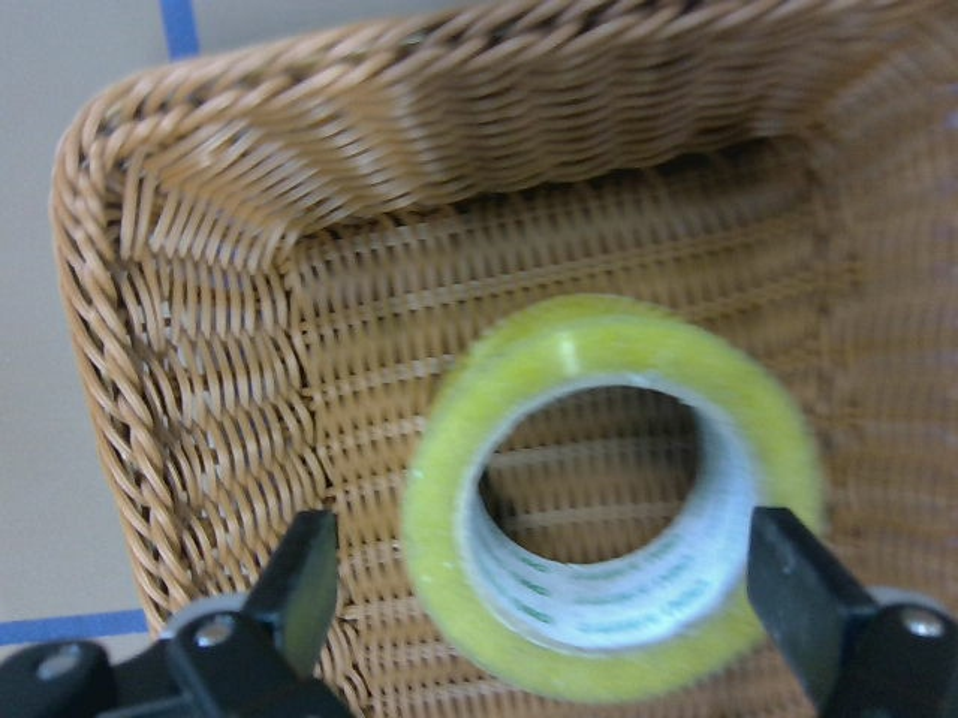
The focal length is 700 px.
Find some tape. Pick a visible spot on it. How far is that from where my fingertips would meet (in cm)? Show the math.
Where the fingertips would meet: pixel (541, 526), depth ≈ 15.9 cm
Tape: pixel (630, 627), depth ≈ 19.5 cm
Forward = object depth - fingertip depth = 19.5 - 15.9 = 3.6 cm
Right of the fingertips ≈ 2.7 cm
Down from the fingertips ≈ 3.7 cm
Total distance = sqrt(forward^2 + right^2 + down^2) = sqrt(3.6^2 + 2.7^2 + 3.7^2) = 5.8 cm
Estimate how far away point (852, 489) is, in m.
0.22
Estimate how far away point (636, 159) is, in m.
0.21
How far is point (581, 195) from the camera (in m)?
0.21
